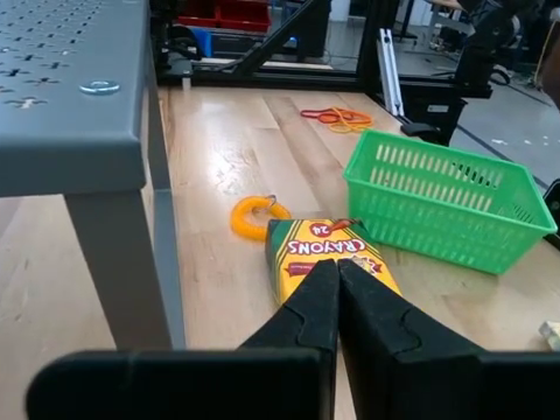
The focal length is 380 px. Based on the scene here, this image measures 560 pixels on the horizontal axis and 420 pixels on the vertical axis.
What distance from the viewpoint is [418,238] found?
0.29 meters

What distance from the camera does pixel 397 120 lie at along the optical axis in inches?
22.32

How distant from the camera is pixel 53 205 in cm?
31.4

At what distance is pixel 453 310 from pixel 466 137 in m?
3.17

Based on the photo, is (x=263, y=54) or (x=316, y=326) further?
(x=263, y=54)

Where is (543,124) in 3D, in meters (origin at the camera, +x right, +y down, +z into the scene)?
(2.476, -0.808, 3.385)

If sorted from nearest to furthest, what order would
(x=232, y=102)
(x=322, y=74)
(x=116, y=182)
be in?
(x=116, y=182)
(x=232, y=102)
(x=322, y=74)

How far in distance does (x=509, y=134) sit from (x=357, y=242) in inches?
136.07

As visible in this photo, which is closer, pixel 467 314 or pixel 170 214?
pixel 467 314

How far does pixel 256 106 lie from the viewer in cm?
55.2

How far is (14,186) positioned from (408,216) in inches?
9.86

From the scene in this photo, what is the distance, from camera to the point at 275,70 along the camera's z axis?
650mm

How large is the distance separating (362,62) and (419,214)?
1.506ft

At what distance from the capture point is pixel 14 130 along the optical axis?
75 millimetres

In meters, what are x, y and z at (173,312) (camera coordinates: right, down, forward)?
(-0.064, 0.062, 0.232)

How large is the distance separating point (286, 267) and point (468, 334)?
4.99 inches

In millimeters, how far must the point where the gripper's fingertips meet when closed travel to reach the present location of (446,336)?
49

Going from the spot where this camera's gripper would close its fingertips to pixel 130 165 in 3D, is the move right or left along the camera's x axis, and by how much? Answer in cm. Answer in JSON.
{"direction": "left", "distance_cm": 4.8}

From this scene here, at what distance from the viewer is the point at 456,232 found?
0.895ft

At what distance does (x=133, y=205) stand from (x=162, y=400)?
0.195 feet

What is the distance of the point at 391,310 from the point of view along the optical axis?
71 millimetres

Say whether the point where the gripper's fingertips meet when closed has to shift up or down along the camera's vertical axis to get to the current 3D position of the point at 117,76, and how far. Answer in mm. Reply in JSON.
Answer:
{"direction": "up", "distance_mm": 57}

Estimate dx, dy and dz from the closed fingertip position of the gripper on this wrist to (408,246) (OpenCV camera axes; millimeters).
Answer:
(87, 9, 188)

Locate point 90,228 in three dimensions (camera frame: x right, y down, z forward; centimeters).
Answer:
(-4.3, 0.4, 8.9)

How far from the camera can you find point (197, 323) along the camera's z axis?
0.23m

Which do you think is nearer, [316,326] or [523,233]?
[316,326]

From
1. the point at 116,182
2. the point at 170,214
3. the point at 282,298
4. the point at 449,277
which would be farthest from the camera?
the point at 170,214
